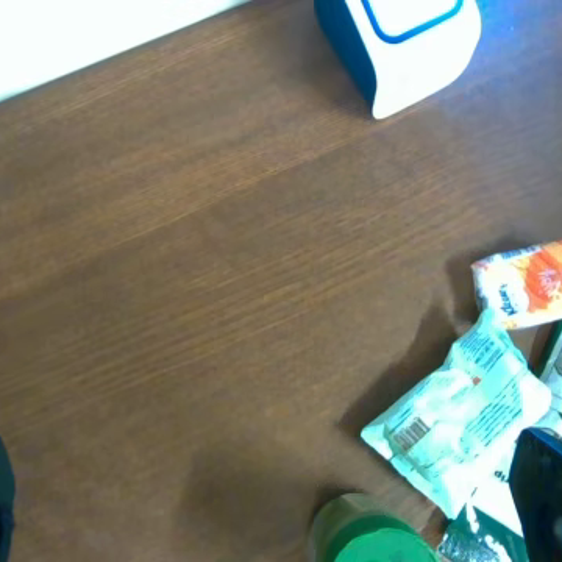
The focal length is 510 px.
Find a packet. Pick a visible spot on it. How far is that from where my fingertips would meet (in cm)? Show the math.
Where the fingertips would meet: at (260, 462), depth ≈ 9.5 cm
Packet: at (445, 431), depth ≈ 34.0 cm
Ahead = object depth - fingertip depth = 34.0 - 9.5 = 24.5 cm
Right of the fingertips ≈ 12.2 cm
Down from the fingertips ≈ 6.6 cm
Distance = √(ahead² + right² + down²) = √(24.5² + 12.2² + 6.6²) = 28.2 cm
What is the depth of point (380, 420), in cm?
35.3
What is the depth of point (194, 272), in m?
0.385
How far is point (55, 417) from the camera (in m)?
0.363
